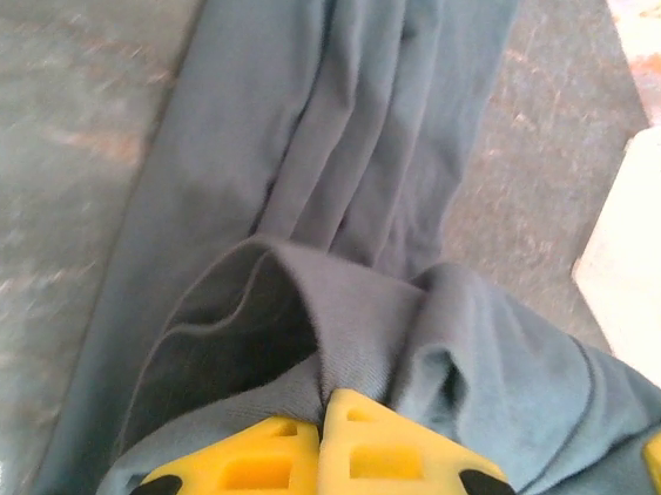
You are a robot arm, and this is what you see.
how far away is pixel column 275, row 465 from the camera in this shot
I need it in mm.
73 mm.

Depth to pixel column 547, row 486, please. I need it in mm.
179 mm, roughly.

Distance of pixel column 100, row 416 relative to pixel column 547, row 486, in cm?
Best guess: 17.7 cm.

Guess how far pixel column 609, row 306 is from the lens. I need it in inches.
About 18.9 in.

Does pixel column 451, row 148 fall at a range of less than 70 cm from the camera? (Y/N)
Y

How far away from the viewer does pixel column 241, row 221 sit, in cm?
It's 20.6 cm away.

